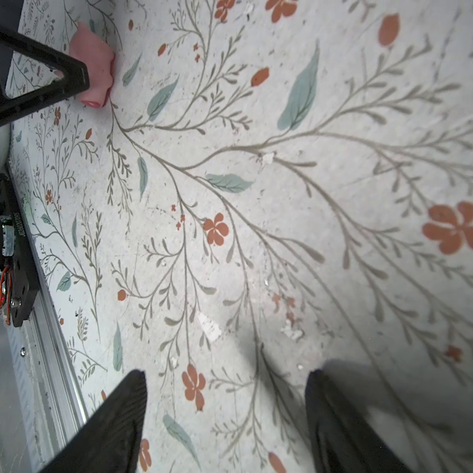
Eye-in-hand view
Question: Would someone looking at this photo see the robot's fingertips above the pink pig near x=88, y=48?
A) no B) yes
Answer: A

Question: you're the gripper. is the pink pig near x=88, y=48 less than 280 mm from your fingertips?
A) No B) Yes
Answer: B

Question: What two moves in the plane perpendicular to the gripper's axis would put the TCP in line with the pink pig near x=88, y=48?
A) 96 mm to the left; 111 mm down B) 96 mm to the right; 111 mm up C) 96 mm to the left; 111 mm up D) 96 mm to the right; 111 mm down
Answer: C

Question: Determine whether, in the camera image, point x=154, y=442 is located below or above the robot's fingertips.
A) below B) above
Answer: A

